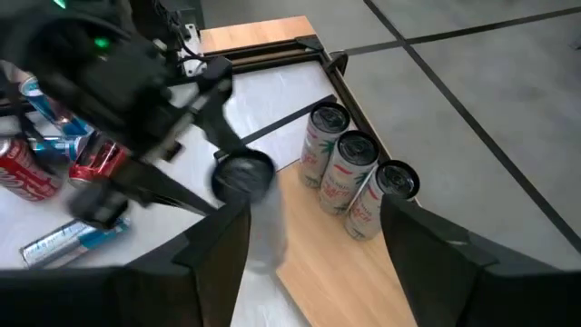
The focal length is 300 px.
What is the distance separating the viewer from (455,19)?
95.15 inches

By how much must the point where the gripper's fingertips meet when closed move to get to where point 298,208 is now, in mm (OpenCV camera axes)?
(5, 54, 380)

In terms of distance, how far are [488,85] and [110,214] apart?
240.0 centimetres

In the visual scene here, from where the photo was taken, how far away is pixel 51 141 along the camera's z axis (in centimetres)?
51.1

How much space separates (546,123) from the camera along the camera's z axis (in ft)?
6.053

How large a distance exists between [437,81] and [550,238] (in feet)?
3.668

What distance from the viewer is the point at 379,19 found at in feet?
7.693

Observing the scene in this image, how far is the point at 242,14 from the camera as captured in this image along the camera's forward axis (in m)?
2.254

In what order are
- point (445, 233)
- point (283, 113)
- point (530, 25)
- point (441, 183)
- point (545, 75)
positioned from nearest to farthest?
point (445, 233) < point (283, 113) < point (441, 183) < point (545, 75) < point (530, 25)

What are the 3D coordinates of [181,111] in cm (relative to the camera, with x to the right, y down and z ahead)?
(-9.6, -4.7, 26.4)

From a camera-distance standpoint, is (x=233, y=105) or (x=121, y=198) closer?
(x=121, y=198)

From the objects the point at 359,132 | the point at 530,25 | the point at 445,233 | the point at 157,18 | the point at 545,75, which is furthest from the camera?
the point at 530,25

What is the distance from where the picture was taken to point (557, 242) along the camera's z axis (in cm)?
142.5

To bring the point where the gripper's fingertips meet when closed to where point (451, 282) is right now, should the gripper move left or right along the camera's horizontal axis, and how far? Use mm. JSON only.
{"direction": "right", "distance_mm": 27}

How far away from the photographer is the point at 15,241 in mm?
472

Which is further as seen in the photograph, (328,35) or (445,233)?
(328,35)

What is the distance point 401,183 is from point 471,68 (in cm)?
221.2

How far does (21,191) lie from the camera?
46.5 cm

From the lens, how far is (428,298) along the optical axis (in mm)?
78

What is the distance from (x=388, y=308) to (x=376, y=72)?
72.56 inches

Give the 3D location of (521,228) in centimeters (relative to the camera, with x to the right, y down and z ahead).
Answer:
(115.9, 31.9, 145.3)

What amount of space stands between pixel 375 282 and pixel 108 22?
450 millimetres

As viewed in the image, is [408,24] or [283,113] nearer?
[283,113]

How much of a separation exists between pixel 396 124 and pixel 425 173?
0.348 m

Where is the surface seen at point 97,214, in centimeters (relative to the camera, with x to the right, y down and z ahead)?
(-14.1, 3.7, 21.6)

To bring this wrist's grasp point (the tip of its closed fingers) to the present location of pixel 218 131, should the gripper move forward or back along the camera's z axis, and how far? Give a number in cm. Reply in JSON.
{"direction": "forward", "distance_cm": 15.5}

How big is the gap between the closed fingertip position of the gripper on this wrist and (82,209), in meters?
0.185
